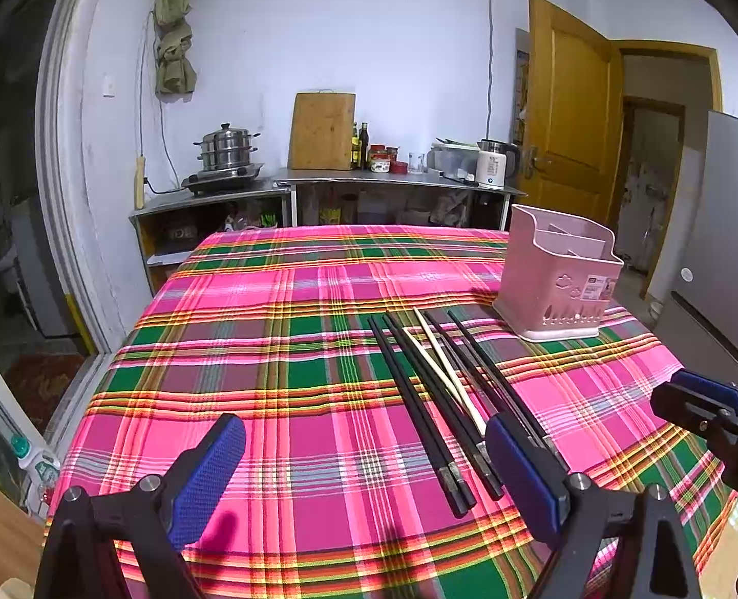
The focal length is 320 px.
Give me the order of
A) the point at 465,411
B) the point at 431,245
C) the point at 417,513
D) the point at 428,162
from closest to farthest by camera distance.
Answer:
the point at 417,513 → the point at 465,411 → the point at 431,245 → the point at 428,162

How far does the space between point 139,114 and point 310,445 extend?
155.8cm

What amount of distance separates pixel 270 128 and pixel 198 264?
1326 millimetres

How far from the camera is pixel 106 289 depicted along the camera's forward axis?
37.43 inches

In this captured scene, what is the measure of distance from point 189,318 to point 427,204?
157.8 centimetres

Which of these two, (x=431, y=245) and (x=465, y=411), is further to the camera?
(x=431, y=245)

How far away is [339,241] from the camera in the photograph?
59.5 centimetres

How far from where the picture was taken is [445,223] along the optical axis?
5.699ft

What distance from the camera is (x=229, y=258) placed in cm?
51.0

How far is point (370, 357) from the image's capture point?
302mm

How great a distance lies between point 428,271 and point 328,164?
1.295 meters

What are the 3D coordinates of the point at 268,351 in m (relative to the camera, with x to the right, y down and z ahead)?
(-0.101, 0.051, 0.301)

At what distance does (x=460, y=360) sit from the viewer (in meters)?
0.302

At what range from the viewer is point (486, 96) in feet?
4.992

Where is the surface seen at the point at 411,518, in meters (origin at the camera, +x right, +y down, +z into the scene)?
(0.027, 0.138, 0.163)

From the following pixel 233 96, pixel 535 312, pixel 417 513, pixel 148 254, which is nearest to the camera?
pixel 417 513

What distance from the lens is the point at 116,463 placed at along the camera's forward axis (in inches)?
6.39

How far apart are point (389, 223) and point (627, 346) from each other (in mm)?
1470

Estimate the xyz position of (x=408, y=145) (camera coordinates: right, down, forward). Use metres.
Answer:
(0.224, -0.877, 1.624)

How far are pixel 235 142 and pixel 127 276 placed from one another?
2.489 feet

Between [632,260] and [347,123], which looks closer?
[347,123]

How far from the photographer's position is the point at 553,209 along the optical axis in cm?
155.2

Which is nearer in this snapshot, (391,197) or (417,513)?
(417,513)
